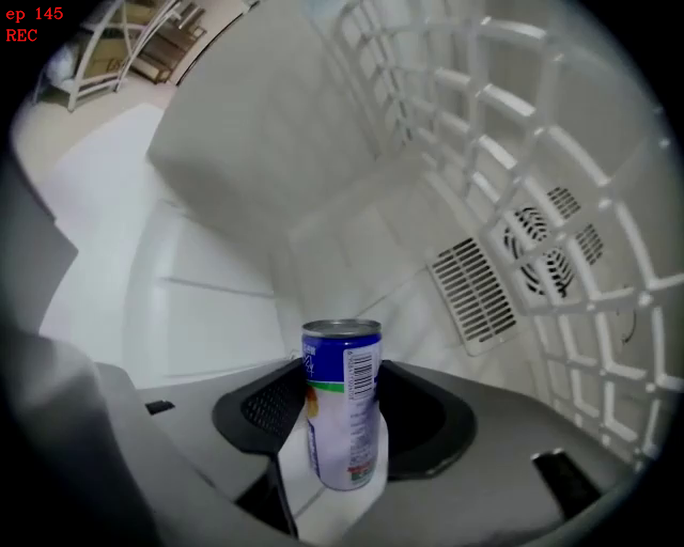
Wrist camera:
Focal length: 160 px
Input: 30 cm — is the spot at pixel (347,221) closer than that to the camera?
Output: yes
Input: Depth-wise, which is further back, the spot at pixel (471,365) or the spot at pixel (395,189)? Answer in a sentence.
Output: Measured from the camera, the farther of the spot at pixel (471,365) and the spot at pixel (395,189) is the spot at pixel (395,189).
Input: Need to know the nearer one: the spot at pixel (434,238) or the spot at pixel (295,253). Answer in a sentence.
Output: Comparing how far the spot at pixel (434,238) and the spot at pixel (295,253) are from the camera, the nearer is the spot at pixel (434,238).
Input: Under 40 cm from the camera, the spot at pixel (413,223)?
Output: yes
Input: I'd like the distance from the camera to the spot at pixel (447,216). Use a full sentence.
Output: The distance between the camera and the spot at pixel (447,216) comes out to 14.8 cm.
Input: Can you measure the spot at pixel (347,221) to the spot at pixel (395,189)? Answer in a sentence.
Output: The spot at pixel (395,189) lies at a distance from the spot at pixel (347,221) of about 7.2 cm.
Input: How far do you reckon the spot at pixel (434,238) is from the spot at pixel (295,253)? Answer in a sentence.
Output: The distance of the spot at pixel (434,238) from the spot at pixel (295,253) is about 17.0 cm.
